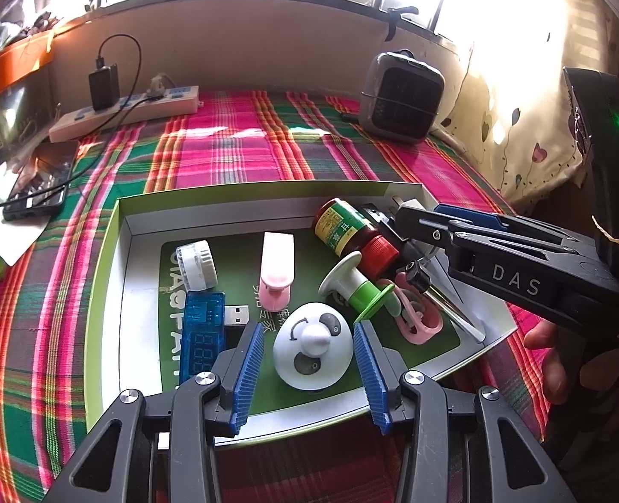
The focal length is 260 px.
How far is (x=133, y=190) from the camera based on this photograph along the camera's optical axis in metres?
0.19

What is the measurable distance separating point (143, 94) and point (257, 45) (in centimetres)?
21.9

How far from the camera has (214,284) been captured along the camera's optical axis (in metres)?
0.14

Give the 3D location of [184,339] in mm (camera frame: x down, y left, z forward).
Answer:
(41, 59, 110)

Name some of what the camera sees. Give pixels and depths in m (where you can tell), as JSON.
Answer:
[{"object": "phone", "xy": [36, 189]}, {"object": "pink ring", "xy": [419, 324]}, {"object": "white cap", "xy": [196, 264], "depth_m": 0.128}, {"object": "whole blue USB meter", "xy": [203, 332], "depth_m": 0.115}, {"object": "pink clip", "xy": [278, 273], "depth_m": 0.135}, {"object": "white panda dome", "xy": [314, 345], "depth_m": 0.107}]

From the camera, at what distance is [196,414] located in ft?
0.19

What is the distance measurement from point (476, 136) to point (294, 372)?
0.63 m

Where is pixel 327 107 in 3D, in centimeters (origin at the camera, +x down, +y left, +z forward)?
(-25.1, -3.2, 40.9)

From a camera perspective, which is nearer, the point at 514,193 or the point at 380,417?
the point at 380,417

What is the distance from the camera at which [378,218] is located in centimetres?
18.6

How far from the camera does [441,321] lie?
0.14 m

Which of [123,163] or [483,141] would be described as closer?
[123,163]

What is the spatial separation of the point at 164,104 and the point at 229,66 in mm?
178

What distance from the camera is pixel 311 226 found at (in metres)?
0.20

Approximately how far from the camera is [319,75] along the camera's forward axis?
434 mm

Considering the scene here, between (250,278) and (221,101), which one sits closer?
(250,278)

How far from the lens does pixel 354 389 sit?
4.89 inches

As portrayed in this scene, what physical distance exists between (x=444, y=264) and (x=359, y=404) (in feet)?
0.44
